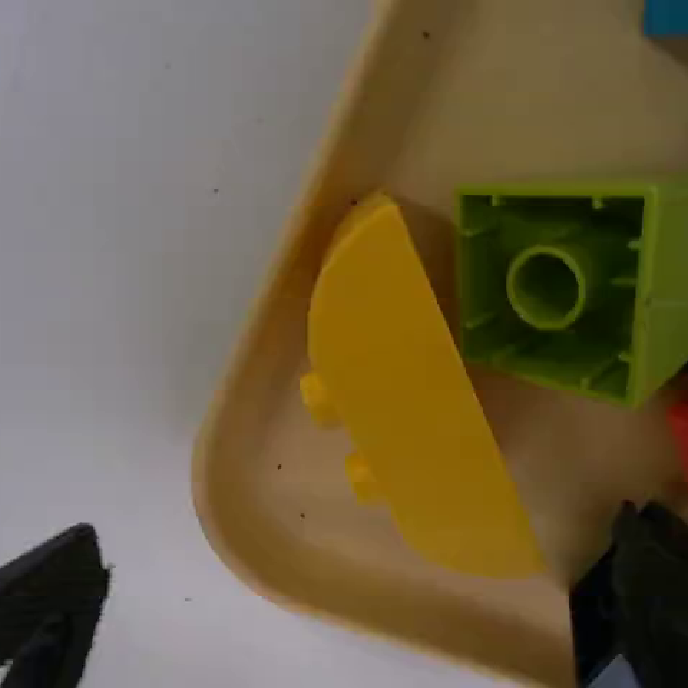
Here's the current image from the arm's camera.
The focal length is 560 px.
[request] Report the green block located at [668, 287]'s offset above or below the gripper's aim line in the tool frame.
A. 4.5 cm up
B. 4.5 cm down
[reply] A.
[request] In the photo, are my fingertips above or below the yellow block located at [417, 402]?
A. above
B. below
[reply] B.
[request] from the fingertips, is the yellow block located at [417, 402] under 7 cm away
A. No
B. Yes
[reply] B.
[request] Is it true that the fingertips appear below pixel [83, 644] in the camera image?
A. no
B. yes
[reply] A.
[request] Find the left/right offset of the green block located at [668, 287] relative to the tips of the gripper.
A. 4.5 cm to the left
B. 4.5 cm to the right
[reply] B.
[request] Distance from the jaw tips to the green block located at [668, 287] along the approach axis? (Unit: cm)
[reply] 0.7 cm
